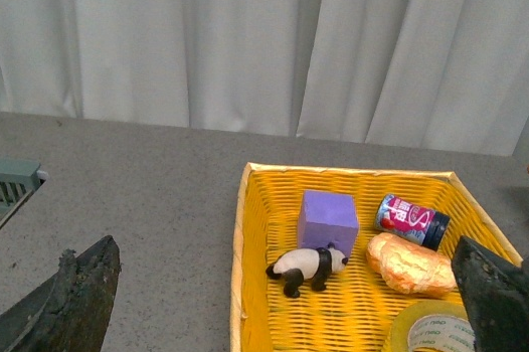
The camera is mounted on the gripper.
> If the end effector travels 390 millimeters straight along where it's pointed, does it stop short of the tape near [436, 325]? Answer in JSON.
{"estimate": false}
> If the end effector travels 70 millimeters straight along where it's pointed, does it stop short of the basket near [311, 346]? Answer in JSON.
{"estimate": true}
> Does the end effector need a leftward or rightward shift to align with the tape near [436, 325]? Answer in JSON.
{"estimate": "right"}
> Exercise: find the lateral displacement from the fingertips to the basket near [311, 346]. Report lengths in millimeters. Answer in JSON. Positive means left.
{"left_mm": -53}
